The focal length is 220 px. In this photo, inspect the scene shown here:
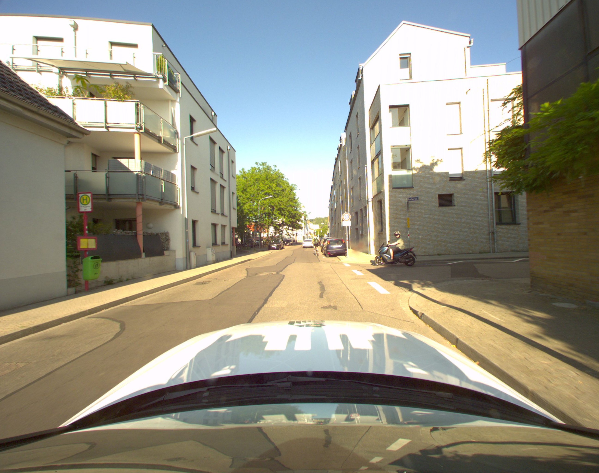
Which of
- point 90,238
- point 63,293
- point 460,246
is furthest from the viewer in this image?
point 460,246

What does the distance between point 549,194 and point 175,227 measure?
13.7 meters

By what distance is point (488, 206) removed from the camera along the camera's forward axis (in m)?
13.8

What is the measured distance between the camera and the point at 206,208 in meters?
14.8

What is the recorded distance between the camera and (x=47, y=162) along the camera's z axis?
19.8 feet

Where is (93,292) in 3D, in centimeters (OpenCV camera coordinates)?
(-580, 156, 619)

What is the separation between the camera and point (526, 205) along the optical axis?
506 centimetres

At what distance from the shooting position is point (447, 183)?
14.1 metres

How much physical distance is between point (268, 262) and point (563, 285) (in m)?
12.7

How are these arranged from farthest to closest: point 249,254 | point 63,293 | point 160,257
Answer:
point 249,254
point 160,257
point 63,293

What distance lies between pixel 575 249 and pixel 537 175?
151 cm

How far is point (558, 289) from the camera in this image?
4446mm

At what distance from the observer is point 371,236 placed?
1724cm

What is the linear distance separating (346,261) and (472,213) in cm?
835

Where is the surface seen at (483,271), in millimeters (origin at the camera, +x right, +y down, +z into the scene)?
(6474, 1309, 8084)

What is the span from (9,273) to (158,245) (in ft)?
17.3

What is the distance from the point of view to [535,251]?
4.89 m

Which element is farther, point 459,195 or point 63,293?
point 459,195

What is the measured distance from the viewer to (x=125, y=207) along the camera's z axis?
37.4 ft

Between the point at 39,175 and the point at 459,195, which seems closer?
the point at 39,175

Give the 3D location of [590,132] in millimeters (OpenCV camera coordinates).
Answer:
(3133, -1109, 2450)

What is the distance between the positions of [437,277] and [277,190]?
35.5 m

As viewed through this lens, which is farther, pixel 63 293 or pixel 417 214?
pixel 417 214
